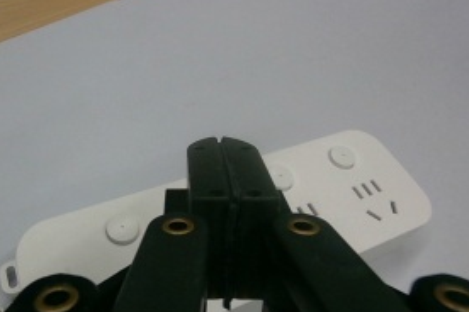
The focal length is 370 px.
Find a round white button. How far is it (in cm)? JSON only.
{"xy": [123, 224], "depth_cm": 16.7}
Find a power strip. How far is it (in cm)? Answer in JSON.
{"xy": [345, 182], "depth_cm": 19.8}
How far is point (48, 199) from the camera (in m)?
0.208
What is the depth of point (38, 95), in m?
0.254
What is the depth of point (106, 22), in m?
0.310
